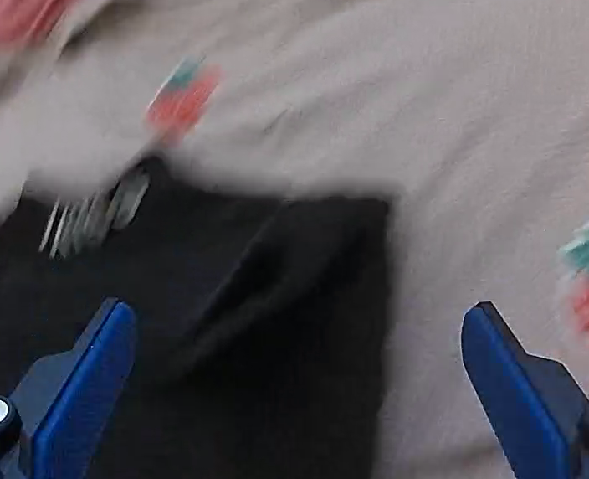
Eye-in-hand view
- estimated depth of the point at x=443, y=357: 18.1 cm
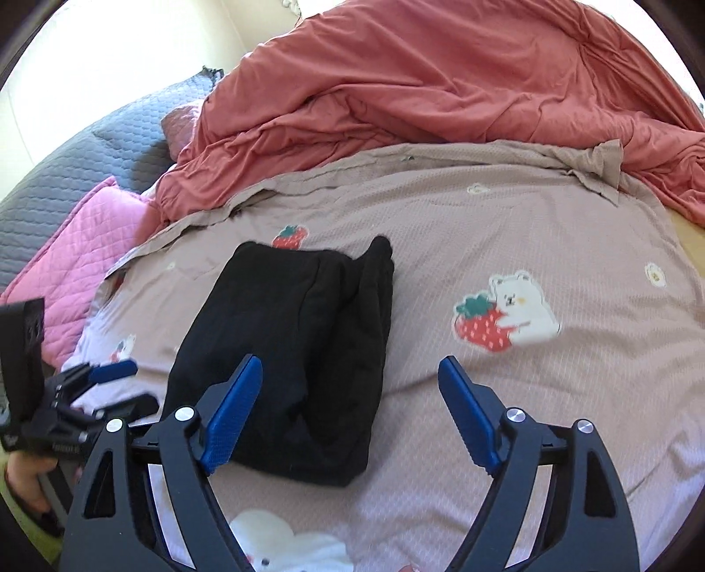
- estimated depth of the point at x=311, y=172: 47.6 cm
